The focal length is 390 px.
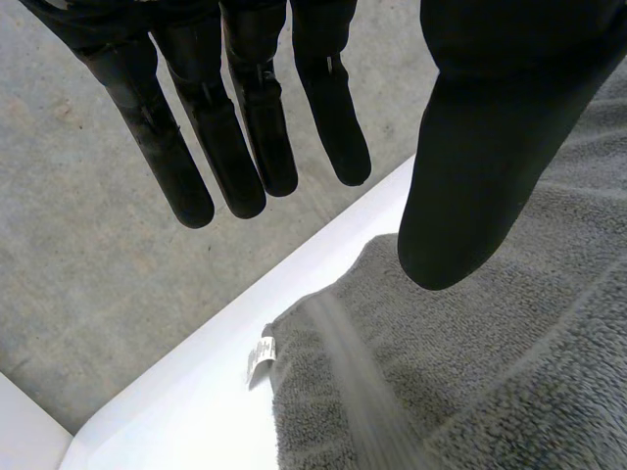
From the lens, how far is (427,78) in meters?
0.80

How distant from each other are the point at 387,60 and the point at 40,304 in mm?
756

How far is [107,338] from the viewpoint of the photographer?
0.64 metres

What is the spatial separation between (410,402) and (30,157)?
0.64m

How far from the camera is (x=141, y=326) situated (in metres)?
0.65

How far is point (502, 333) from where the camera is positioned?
9.41 inches

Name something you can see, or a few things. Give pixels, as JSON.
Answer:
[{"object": "towel", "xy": [509, 372]}]

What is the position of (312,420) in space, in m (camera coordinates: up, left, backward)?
(-0.119, 0.002, -0.249)

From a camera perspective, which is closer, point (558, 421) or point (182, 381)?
point (558, 421)

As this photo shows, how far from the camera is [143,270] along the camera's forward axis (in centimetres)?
64.8

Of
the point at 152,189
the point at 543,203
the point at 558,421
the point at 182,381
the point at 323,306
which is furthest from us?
the point at 152,189

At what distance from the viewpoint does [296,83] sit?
70.5 cm

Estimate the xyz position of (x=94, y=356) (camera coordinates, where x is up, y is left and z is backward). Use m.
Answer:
(-0.197, 0.365, -0.633)

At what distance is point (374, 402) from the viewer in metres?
0.25

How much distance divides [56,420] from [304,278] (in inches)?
18.51

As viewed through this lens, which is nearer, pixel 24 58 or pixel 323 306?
pixel 323 306

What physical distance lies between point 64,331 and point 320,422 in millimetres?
551

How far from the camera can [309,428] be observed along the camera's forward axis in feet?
0.80
